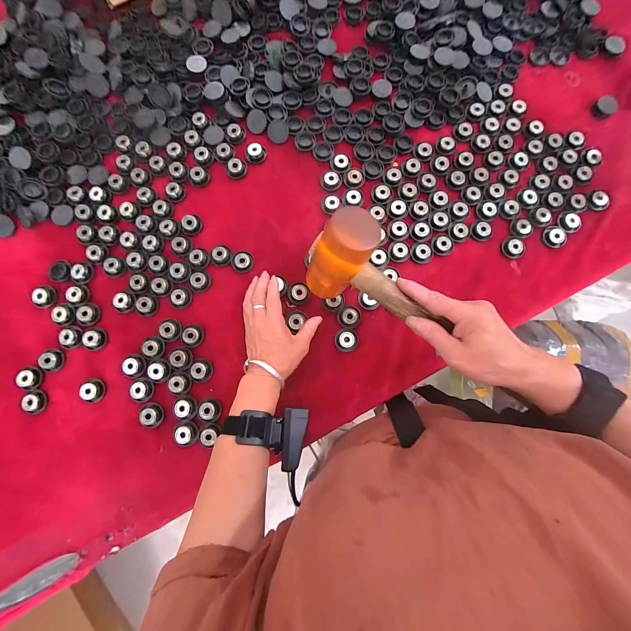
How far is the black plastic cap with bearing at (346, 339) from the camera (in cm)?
38.2
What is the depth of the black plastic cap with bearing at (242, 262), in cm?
39.8
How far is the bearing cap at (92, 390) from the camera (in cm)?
37.3
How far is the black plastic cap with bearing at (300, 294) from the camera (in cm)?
39.0
